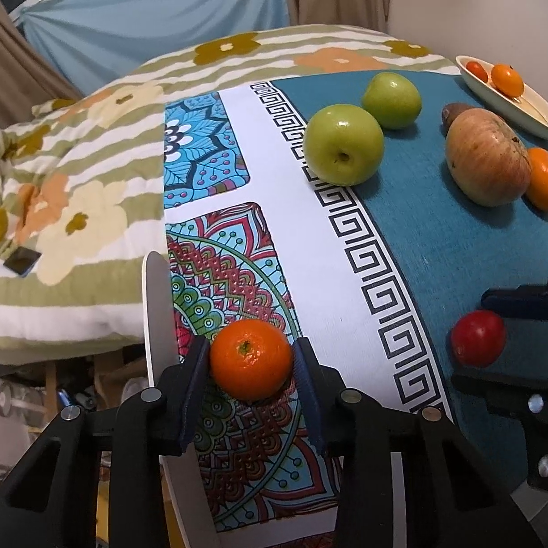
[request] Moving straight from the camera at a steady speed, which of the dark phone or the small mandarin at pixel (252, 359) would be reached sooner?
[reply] The small mandarin.
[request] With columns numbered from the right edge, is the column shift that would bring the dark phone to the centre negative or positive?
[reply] Negative.
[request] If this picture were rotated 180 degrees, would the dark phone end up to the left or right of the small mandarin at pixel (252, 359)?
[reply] Right.
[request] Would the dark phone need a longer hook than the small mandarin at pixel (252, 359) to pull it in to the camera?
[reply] Yes.
